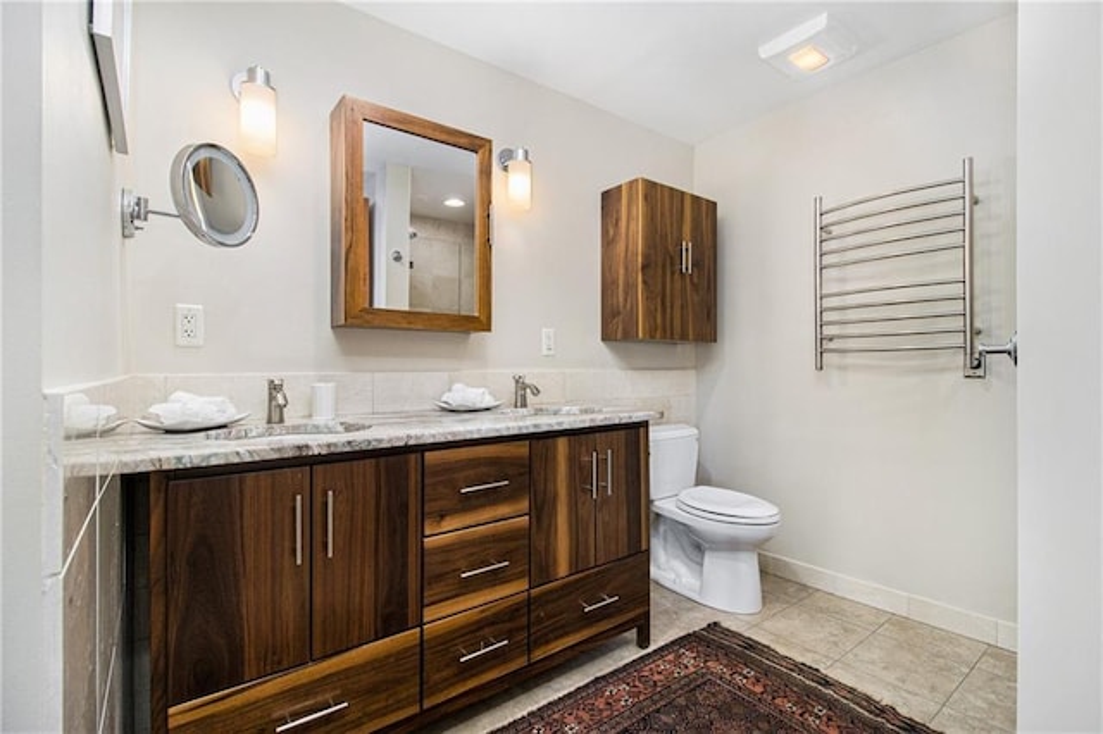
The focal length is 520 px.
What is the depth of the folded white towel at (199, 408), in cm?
136.2
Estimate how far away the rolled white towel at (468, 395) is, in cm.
196.9
